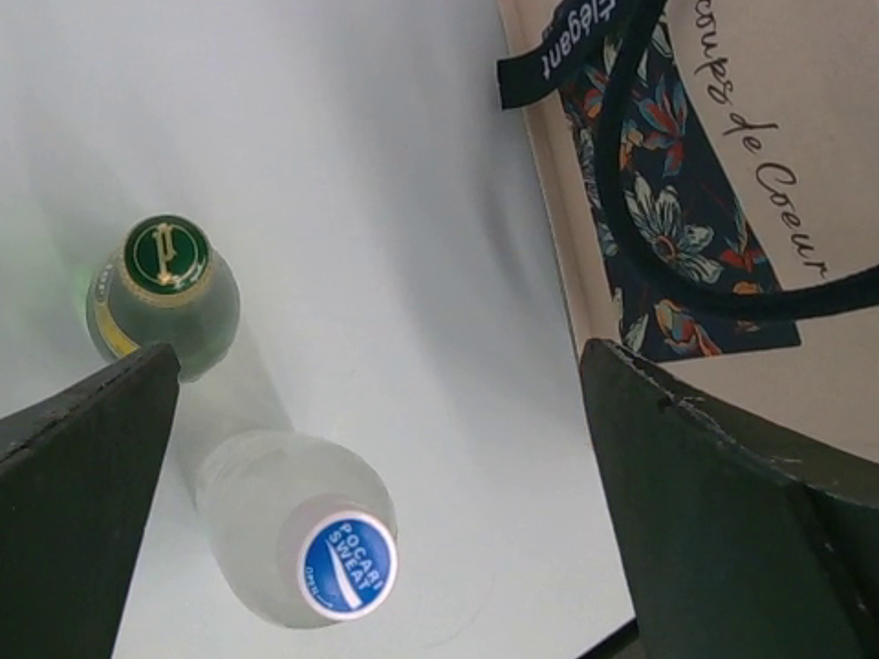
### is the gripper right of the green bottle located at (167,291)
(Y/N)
Y

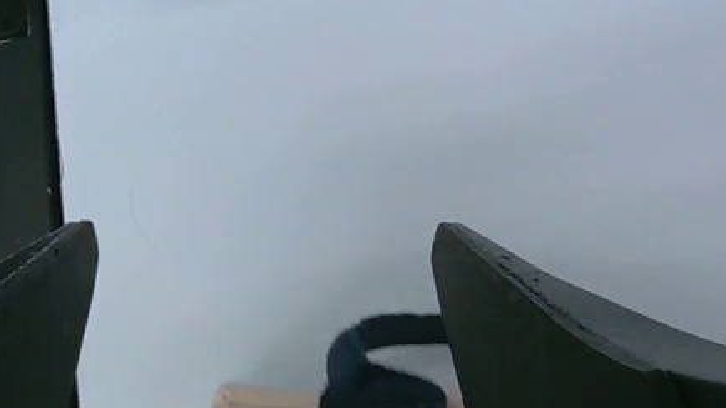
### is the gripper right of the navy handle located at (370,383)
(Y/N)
N

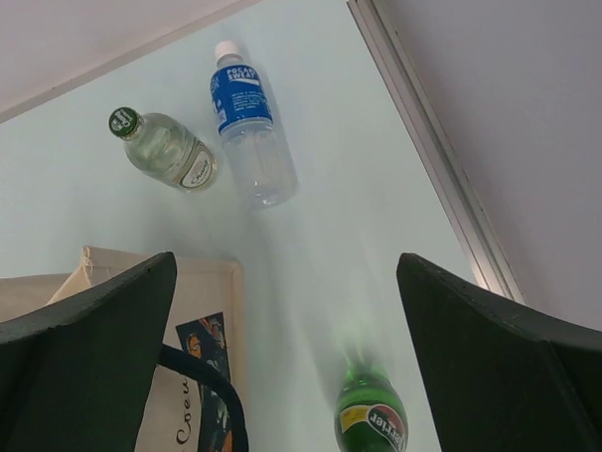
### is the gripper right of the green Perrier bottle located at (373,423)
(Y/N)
N

